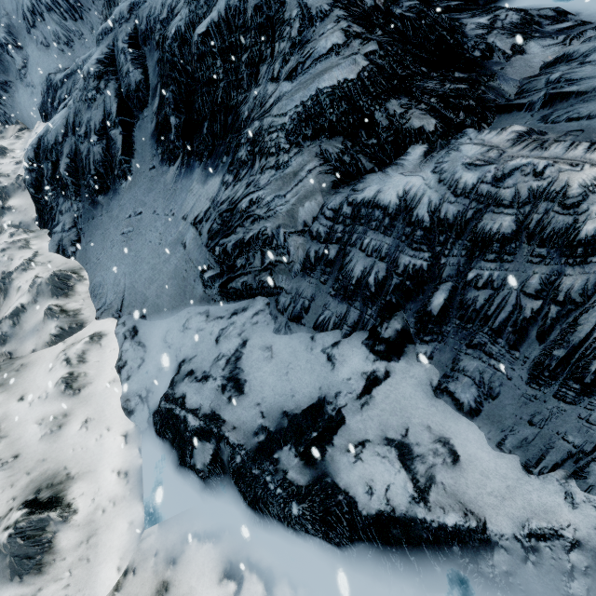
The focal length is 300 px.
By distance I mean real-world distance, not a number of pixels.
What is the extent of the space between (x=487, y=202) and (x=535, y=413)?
1980 mm

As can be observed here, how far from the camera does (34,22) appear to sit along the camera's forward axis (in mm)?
15594

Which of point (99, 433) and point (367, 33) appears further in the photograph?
point (99, 433)

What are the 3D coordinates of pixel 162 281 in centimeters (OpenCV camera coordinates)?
(-266, -32, 585)

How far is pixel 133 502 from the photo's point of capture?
4.13m

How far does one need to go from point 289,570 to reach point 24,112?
24306mm

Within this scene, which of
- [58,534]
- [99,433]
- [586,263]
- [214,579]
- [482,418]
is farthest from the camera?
[99,433]

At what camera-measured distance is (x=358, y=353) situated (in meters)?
3.63

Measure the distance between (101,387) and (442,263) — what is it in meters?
5.71

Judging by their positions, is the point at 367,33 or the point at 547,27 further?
the point at 547,27

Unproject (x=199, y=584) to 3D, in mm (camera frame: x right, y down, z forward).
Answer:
(-1085, 3162, 3291)

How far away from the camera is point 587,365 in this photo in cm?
243

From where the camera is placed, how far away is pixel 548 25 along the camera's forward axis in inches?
187

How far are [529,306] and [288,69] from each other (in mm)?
4627

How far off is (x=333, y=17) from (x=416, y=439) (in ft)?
18.7

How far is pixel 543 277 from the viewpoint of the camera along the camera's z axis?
2.66 meters

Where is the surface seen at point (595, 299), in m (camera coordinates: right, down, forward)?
(2.48, 0.01, 2.48)

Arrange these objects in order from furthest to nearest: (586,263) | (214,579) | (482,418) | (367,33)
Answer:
(367,33) > (214,579) > (482,418) > (586,263)

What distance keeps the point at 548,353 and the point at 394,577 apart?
2.54 m

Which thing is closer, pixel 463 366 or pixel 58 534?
pixel 463 366

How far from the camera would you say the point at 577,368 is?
8.11ft

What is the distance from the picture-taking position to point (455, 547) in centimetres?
261

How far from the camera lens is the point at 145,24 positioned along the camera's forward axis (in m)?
8.24
